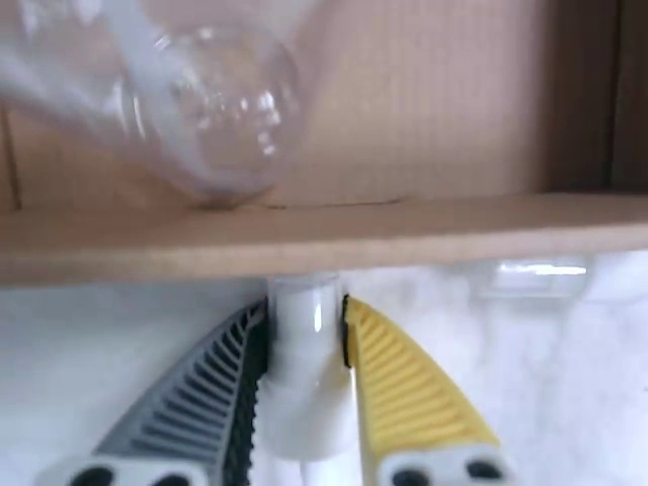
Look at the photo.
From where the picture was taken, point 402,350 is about 11 centimeters away.
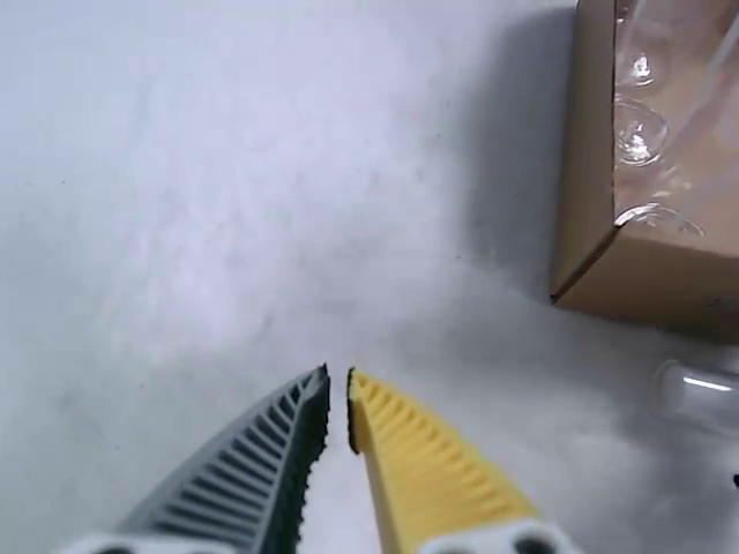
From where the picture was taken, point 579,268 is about 16 centimeters away.
